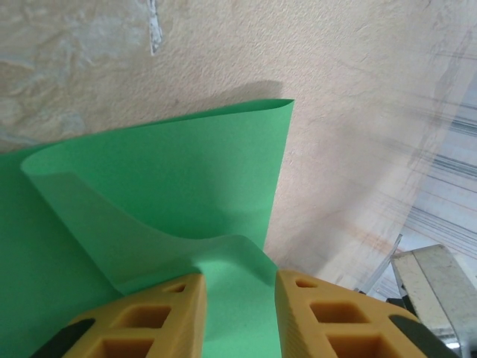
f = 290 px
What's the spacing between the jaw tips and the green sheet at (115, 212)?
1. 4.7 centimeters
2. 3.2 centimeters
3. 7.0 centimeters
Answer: 1
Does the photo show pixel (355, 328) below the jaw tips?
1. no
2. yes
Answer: 2
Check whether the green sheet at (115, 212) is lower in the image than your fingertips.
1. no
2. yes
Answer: 1
